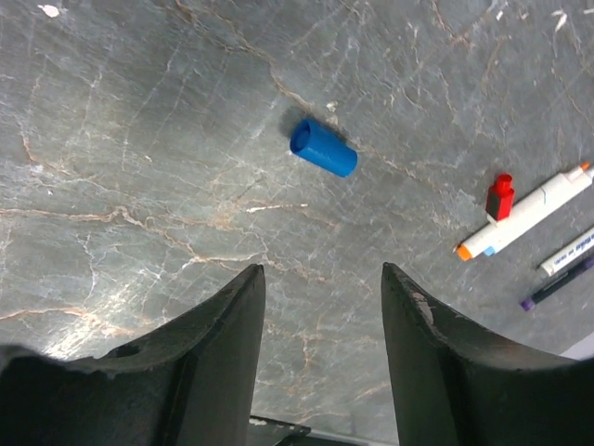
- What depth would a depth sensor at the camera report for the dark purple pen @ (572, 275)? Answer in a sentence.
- It's roughly 392 millimetres from the lens.
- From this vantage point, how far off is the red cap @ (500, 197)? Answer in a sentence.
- The camera is 251 millimetres from the red cap @ (500, 197).
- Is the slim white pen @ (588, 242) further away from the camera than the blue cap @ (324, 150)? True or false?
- True.
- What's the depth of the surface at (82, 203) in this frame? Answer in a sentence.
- I'd say 173 millimetres.
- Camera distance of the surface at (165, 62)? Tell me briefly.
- 148 millimetres or so.
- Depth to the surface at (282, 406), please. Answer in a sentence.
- That's 365 millimetres.
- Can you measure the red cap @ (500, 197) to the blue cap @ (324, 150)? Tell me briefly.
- approx 141 millimetres
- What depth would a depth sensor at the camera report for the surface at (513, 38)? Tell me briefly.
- 189 millimetres or so.
